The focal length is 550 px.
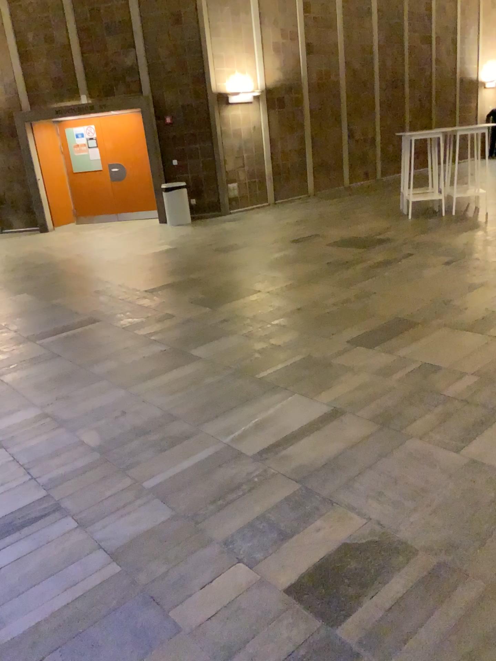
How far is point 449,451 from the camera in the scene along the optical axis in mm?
2344

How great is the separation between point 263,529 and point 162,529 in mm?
385

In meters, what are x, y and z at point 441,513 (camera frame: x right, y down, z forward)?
(0.71, 0.69, 1.99)

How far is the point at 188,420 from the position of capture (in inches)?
113

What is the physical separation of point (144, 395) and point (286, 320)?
4.66ft

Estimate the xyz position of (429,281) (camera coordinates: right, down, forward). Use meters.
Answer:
(1.56, -0.36, 4.71)

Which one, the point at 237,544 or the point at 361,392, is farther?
the point at 361,392

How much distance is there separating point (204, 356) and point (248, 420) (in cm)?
98

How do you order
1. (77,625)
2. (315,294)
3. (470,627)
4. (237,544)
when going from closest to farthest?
1. (470,627)
2. (77,625)
3. (237,544)
4. (315,294)

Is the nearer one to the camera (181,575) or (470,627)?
(470,627)

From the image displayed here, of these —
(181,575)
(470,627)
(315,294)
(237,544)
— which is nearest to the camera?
(470,627)

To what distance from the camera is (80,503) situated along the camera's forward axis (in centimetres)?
228

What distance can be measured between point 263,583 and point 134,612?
41cm

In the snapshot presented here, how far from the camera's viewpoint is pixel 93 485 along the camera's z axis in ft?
7.86

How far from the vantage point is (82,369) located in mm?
3707

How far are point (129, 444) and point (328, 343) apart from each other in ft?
5.15

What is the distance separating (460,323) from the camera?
3777 mm

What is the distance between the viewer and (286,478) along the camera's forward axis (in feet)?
7.59

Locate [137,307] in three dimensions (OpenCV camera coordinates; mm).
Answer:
(-992, -144, 4949)

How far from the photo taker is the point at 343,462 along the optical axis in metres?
2.38

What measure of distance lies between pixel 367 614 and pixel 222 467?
3.17 feet

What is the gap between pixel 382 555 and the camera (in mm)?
1836

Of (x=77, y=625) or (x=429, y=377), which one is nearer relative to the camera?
(x=77, y=625)
